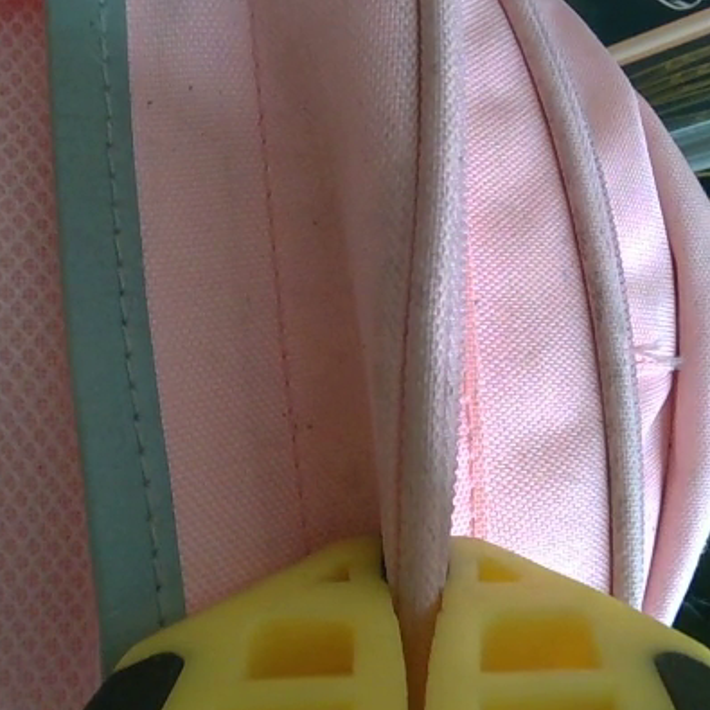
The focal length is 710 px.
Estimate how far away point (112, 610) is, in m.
0.088
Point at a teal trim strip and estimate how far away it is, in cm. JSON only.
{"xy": [106, 317], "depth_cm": 9.6}
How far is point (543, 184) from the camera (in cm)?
12.6
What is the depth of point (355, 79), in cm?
9.7
